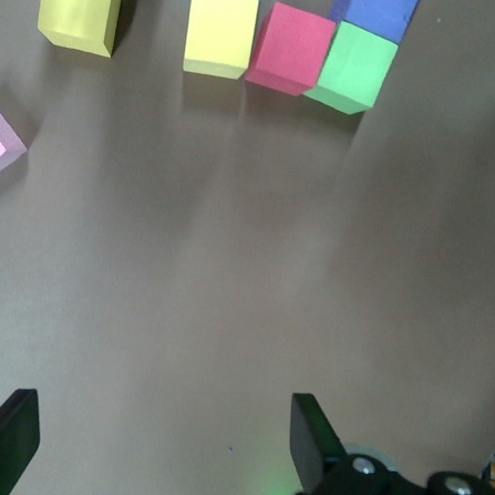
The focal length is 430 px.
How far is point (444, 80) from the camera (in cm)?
46.4
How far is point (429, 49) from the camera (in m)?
0.455
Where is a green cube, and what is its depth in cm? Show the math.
Position in the image: (360, 58)
Opposite edges: (327, 59), (382, 83)
Size in the image = sqrt((382 - 327)**2 + (83 - 59)**2) = 60 px
Actual size ~ 5.8 cm
Depth = focal length * actual size / size in the image = 430 * 5.8 / 60 = 41.6 cm
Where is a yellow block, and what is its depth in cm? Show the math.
Position in the image: (76, 11)
Opposite edges: (40, 11), (116, 20)
Size in the image = sqrt((116 - 40)**2 + (20 - 11)**2) = 77 px
Actual size ~ 6.7 cm
Depth = focal length * actual size / size in the image = 430 * 6.7 / 77 = 37.4 cm
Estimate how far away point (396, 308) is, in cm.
52.5
